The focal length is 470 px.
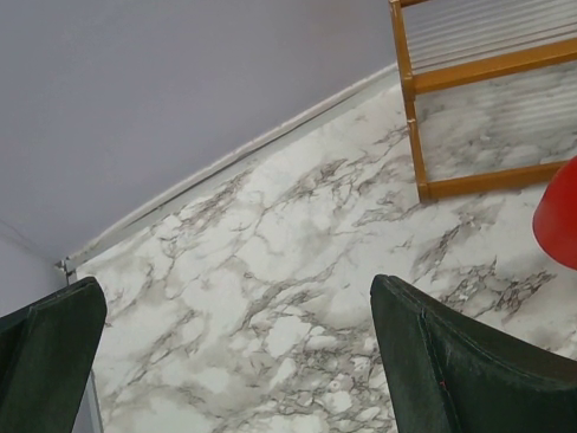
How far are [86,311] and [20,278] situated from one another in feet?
2.000

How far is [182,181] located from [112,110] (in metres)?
0.167

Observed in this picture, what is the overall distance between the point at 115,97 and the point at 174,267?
238 mm

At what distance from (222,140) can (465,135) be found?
0.330 meters

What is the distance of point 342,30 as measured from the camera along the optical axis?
615 millimetres

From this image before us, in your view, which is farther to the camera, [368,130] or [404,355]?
[368,130]

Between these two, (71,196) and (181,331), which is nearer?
(181,331)

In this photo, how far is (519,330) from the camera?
18.73 inches

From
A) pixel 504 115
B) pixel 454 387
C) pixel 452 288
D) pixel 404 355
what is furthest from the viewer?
pixel 504 115

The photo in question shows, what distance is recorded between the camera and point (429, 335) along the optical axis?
0.103 metres

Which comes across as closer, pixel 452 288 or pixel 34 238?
pixel 452 288

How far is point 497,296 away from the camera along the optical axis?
0.496 meters

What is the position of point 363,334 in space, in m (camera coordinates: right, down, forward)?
(0.083, 0.132, 0.520)

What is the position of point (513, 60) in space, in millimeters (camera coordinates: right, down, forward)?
(204, -141, 435)

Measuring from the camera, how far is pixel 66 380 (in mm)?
115

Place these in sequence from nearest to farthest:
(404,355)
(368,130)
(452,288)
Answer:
(404,355) → (452,288) → (368,130)

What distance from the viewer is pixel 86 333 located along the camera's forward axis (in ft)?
0.424

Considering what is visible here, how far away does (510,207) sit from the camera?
0.536m

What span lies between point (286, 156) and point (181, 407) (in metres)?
0.361

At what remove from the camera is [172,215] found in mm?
685

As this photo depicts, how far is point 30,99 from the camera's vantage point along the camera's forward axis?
51.6 centimetres

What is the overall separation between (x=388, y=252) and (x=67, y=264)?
500mm

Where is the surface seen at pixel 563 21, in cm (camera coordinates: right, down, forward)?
(34.7, -24.6, 61.0)
